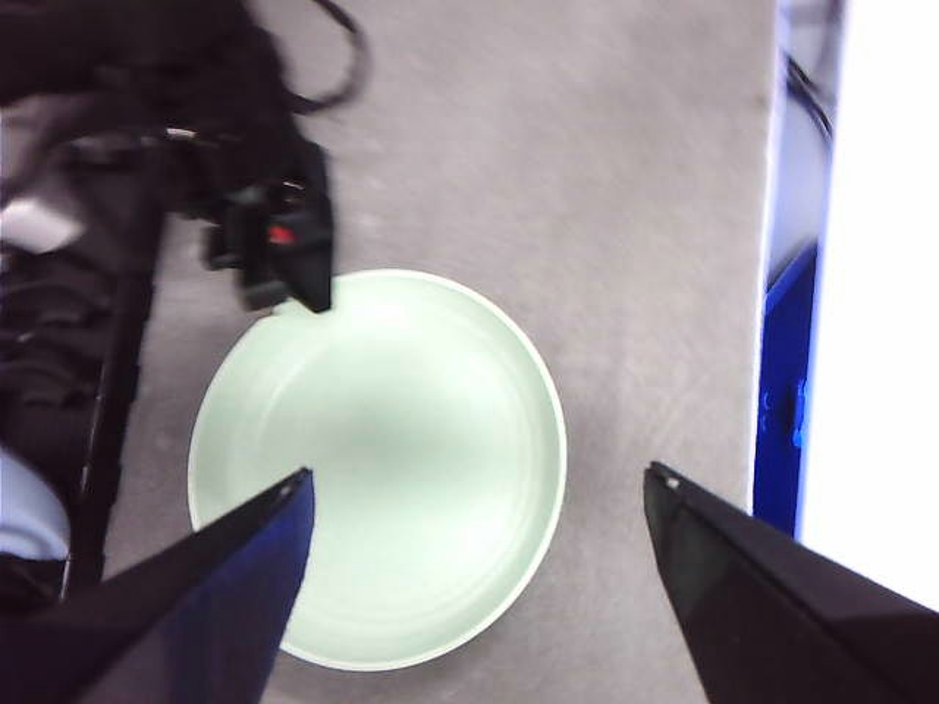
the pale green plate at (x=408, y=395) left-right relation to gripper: Left
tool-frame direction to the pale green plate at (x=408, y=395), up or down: Down
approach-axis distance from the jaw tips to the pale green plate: 214 mm
